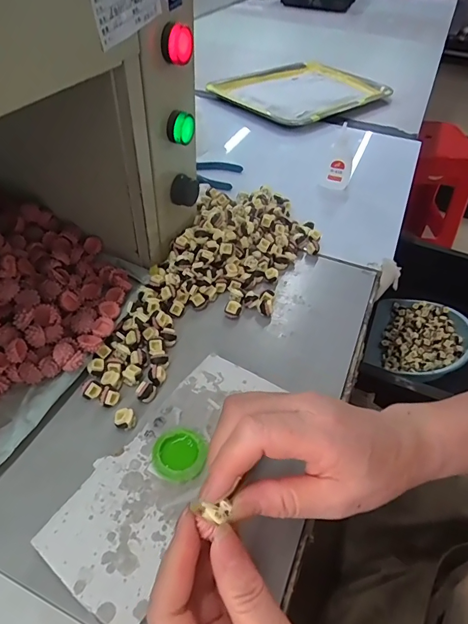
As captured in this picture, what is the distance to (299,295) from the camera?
0.438m

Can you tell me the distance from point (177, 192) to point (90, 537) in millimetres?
315

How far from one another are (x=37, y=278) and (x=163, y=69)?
214mm

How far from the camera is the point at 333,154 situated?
0.566 m

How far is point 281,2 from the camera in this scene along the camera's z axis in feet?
4.927

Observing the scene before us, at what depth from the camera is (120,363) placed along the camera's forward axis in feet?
1.151

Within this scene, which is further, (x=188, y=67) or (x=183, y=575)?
(x=188, y=67)

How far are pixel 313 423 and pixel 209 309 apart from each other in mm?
221

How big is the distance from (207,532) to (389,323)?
0.718 metres

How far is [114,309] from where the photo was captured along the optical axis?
37.7 centimetres

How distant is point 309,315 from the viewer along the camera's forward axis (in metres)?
0.426

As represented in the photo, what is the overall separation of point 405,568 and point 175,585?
35.8 cm

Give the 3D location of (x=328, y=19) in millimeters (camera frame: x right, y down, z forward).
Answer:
(344, -1061, 1470)

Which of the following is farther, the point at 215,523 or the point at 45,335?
the point at 45,335

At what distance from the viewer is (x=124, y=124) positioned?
1.075 feet

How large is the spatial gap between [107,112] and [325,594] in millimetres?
521

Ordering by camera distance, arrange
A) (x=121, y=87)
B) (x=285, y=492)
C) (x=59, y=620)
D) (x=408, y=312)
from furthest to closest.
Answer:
1. (x=408, y=312)
2. (x=121, y=87)
3. (x=59, y=620)
4. (x=285, y=492)

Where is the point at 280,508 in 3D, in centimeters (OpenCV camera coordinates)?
(2.5, 10.5, 21.6)

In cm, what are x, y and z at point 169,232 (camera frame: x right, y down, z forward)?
(-7.1, -8.7, 44.0)

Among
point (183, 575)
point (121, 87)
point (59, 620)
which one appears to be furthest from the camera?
point (121, 87)

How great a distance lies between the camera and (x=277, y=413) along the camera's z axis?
0.217 meters

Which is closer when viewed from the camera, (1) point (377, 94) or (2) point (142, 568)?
(2) point (142, 568)

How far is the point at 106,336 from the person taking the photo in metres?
0.359
